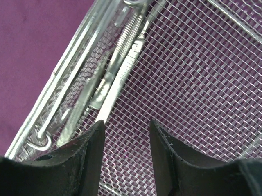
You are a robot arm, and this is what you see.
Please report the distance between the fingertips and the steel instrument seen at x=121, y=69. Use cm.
Approx. 4.7 centimetres
